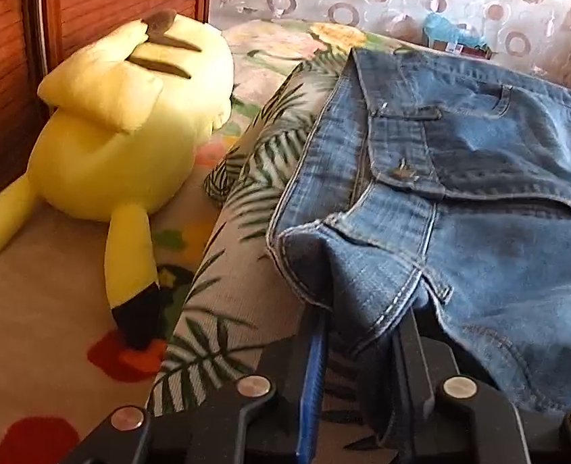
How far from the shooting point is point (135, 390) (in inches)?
14.85

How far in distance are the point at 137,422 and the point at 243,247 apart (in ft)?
0.48

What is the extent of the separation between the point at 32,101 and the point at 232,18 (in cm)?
163.6

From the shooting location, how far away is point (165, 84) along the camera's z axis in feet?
1.61

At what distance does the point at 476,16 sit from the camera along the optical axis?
169.4 cm

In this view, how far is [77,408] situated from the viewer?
1.149 ft

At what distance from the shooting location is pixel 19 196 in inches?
18.28

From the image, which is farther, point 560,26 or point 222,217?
point 560,26

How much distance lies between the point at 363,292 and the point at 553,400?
0.311 ft

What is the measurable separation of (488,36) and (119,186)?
1963 mm

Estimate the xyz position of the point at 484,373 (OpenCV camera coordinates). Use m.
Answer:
(0.066, 0.049, 0.125)

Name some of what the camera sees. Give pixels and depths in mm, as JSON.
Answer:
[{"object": "yellow plush toy", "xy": [125, 138], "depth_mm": 430}]

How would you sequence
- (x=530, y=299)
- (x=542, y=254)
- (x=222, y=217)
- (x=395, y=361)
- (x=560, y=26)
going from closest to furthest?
(x=395, y=361)
(x=530, y=299)
(x=542, y=254)
(x=222, y=217)
(x=560, y=26)

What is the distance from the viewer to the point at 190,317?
0.18m

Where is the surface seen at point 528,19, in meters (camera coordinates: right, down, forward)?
(1.163, -1.055, 1.605)

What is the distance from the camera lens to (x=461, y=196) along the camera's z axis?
0.742 ft

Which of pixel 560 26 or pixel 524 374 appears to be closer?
pixel 524 374

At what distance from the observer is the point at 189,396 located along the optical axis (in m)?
0.15
